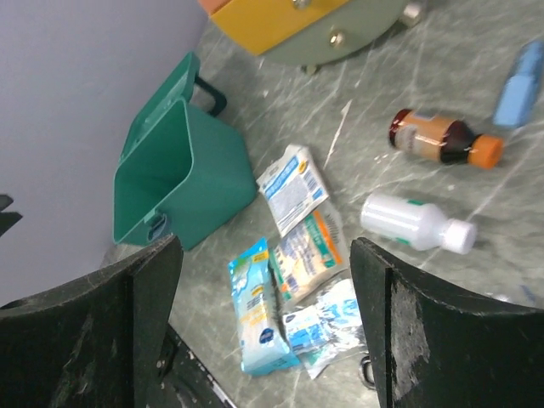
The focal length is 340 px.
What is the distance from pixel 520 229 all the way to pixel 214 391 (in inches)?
16.77

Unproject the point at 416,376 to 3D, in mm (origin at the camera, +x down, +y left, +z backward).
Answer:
(41, -32, -78)

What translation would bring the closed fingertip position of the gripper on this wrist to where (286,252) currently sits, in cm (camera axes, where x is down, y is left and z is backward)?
(4.7, -1.4, -26.8)

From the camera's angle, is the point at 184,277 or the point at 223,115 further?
the point at 223,115

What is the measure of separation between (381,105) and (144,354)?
0.389m

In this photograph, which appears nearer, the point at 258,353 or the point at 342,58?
the point at 258,353

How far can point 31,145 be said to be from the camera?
25.79 inches

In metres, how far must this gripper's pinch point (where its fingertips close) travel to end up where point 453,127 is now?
0.243

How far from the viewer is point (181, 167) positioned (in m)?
0.629

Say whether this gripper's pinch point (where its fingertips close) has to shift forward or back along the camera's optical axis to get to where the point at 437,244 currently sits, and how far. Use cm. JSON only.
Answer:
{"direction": "forward", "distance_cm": 15.0}

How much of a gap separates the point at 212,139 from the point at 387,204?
10.93 inches

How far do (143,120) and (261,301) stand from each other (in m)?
0.485

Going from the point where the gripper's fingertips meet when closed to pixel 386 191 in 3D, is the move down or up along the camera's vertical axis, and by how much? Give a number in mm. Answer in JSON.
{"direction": "up", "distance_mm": 28}

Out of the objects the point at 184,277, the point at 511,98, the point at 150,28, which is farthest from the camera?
the point at 150,28

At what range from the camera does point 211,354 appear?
493 millimetres

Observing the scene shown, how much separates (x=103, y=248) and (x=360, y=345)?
2.237ft

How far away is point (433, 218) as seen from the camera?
298 mm

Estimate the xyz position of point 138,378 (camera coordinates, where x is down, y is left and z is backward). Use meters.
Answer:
(0.055, 0.043, -0.102)

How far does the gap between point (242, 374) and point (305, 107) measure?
38.5 cm

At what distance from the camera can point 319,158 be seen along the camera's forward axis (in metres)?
0.456

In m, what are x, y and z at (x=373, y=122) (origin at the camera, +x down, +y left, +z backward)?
(-0.098, -0.118, -0.414)

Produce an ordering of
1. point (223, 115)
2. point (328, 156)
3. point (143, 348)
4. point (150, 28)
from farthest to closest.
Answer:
point (150, 28), point (223, 115), point (328, 156), point (143, 348)

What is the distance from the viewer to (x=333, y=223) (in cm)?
39.5

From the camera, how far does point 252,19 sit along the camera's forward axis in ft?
1.294

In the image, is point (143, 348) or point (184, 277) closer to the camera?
point (143, 348)

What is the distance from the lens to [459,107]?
34.9cm

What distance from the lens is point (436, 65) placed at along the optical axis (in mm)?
379
